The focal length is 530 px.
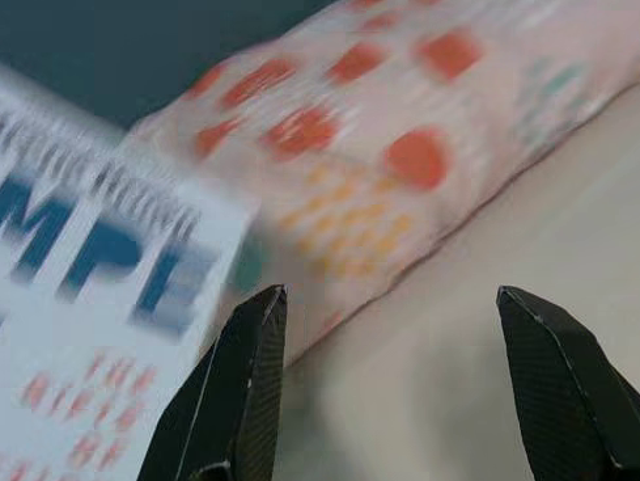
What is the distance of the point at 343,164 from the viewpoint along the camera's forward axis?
453 millimetres

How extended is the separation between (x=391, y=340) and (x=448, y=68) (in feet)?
0.797

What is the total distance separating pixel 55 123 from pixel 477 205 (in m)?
0.350

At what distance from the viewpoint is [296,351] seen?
0.459 meters

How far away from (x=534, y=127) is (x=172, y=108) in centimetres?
39.6

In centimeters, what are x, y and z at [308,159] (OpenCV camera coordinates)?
(-0.9, -6.9, 46.0)

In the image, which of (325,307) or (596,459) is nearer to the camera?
(596,459)

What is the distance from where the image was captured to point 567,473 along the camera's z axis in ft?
0.258

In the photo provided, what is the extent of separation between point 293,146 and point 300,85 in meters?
0.082

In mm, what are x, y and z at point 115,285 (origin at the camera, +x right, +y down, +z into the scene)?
(-87, 19, 235)

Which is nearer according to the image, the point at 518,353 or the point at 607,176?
the point at 518,353

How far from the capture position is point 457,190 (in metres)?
0.459

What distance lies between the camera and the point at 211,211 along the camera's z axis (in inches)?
10.64

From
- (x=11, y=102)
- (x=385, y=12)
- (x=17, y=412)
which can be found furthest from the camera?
(x=385, y=12)

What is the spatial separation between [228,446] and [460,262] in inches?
16.40

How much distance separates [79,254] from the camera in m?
0.231

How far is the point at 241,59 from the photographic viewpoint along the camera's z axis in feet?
2.039

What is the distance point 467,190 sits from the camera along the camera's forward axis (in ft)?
1.520

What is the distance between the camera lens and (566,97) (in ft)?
1.558

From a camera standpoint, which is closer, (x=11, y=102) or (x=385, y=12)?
(x=11, y=102)

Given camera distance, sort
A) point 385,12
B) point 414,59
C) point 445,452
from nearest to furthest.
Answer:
point 445,452, point 414,59, point 385,12

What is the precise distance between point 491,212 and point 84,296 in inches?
14.45

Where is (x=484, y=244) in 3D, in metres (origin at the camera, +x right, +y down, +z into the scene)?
(0.146, 0.004, 0.465)
